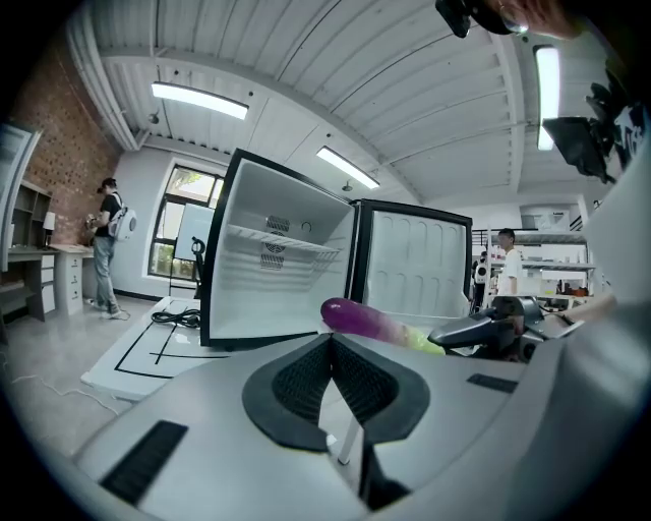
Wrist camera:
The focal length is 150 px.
Relative to the camera, the spot at x=284, y=295 sits at a depth of 60.1cm.
Taking depth into account, the spot at x=431, y=158 and the spot at x=264, y=366 are 300.0cm apart.
Measured from the camera, the spot at x=431, y=158 sits behind the spot at x=401, y=257 by 143.1cm.
Between the spot at x=264, y=366 and the spot at x=343, y=245, the one more in the foreground is the spot at x=264, y=366.
The spot at x=269, y=287 appears at a camera distance of 56.5cm.
The camera depth at the spot at x=257, y=296 is 53.8cm.
